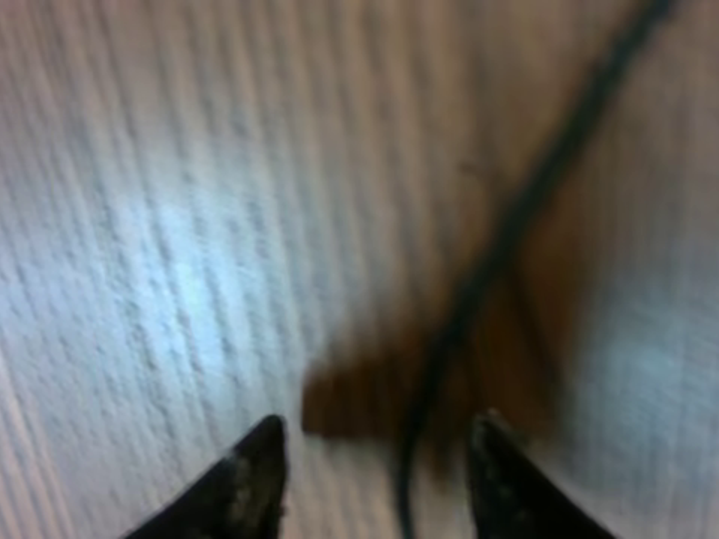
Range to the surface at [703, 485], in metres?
I'd say 0.088 metres.
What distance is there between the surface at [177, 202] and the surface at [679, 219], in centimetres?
I'd say 8.9 centimetres.
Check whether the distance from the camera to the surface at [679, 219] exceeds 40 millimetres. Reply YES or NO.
YES
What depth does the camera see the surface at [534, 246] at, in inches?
Looks like 3.2 inches.
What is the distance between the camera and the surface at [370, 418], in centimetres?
9.9 centimetres from the camera.
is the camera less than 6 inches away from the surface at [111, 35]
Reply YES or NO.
YES
